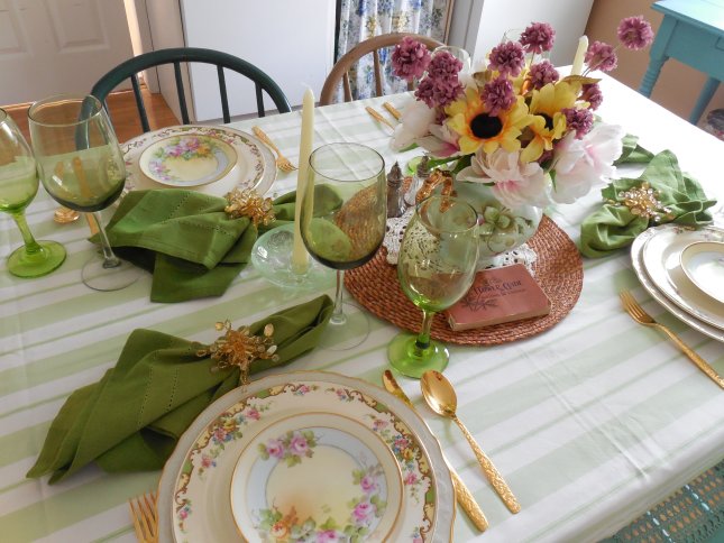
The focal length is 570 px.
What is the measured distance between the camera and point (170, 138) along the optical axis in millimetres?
1006

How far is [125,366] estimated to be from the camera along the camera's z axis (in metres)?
0.65

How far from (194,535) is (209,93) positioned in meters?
2.12

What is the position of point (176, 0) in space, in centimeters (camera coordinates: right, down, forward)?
(-68, -100, 210)

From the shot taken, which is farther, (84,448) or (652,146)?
(652,146)

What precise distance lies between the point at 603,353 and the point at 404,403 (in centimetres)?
30

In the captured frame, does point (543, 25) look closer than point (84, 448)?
No

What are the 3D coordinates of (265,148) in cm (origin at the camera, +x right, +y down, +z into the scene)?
(-17, -22, 101)

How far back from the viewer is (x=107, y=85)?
1.16 m

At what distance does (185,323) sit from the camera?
0.74 meters

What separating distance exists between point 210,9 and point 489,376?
1.92 metres

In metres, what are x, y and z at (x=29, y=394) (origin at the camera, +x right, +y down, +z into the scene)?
(-0.38, 0.14, 0.65)

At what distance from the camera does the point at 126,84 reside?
296cm

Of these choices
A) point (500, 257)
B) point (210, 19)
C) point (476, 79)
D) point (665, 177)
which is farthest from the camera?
point (210, 19)

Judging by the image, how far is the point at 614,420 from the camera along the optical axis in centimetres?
67

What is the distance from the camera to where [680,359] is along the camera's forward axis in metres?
0.75

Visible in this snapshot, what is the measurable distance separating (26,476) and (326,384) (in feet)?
1.02

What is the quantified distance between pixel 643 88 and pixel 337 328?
6.11 ft

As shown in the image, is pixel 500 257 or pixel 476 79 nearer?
pixel 476 79

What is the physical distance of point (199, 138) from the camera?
3.32ft

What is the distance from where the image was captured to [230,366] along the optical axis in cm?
66

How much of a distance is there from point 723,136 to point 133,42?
265cm

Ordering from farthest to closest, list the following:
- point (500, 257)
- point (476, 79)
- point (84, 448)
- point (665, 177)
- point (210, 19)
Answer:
point (210, 19) → point (665, 177) → point (500, 257) → point (476, 79) → point (84, 448)
